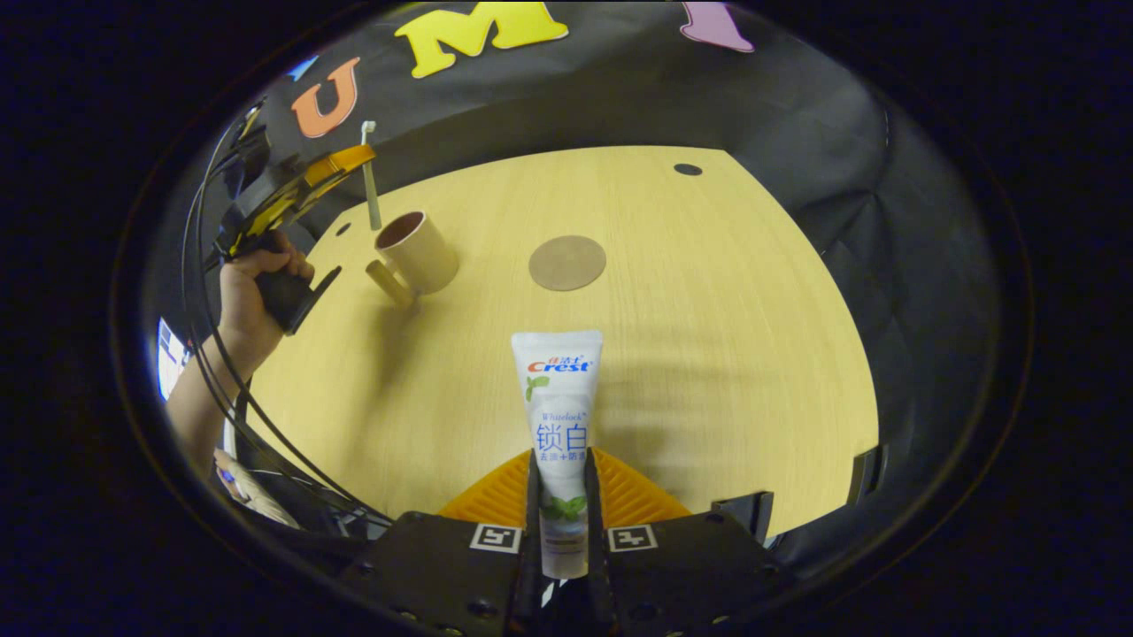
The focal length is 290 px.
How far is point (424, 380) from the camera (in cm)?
29.8
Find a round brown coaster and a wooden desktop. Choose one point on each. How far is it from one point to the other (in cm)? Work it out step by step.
Round brown coaster: at (567, 262), depth ≈ 33.6 cm
Wooden desktop: at (708, 336), depth ≈ 26.2 cm
Gap in the image plane ≈ 17.1 cm
Depth gap = 33.6 - 26.2 = 7.4 cm
Straight-line distance = √(gap in the image plane² + depth gap²) = √(17.1² + 7.4²) = 18.6 cm
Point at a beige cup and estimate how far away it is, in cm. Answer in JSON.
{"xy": [414, 253], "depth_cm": 30.0}
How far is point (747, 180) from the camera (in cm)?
37.8
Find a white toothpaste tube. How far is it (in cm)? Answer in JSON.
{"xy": [558, 403], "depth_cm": 13.5}
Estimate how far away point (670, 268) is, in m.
0.307
